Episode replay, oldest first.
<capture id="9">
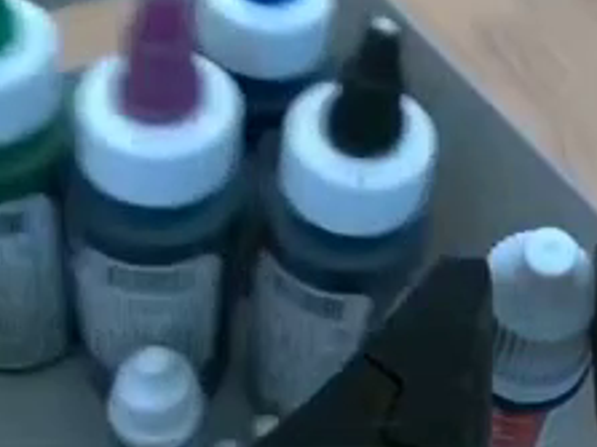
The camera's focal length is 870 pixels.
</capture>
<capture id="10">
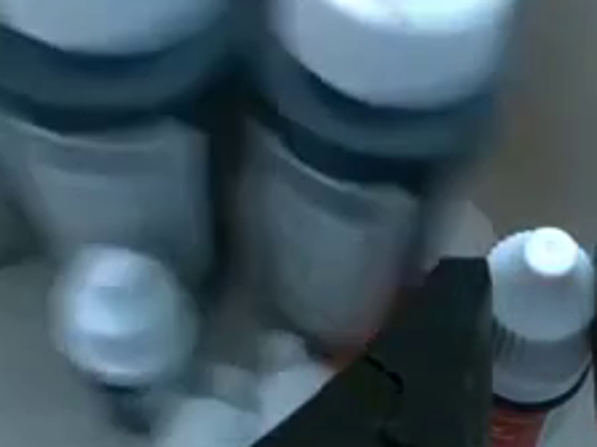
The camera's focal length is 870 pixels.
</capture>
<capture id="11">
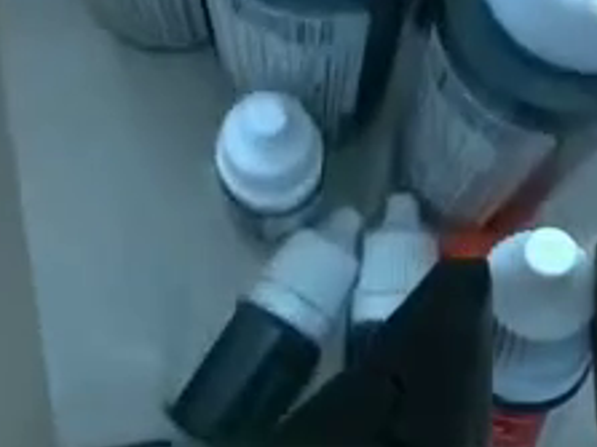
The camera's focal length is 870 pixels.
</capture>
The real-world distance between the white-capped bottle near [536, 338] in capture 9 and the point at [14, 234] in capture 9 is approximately 11 cm.
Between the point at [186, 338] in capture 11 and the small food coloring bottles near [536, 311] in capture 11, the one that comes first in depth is the small food coloring bottles near [536, 311] in capture 11.
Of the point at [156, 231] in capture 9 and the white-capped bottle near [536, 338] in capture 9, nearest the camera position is the white-capped bottle near [536, 338] in capture 9.
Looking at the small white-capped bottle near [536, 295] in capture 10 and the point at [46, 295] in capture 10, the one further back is the point at [46, 295] in capture 10.
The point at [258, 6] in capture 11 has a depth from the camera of 12 cm.
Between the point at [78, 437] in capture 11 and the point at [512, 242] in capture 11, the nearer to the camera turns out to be the point at [512, 242] in capture 11.
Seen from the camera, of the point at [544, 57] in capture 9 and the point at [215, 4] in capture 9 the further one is the point at [544, 57] in capture 9.
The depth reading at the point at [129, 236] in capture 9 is 16 cm.
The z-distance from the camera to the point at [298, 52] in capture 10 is 10 cm.
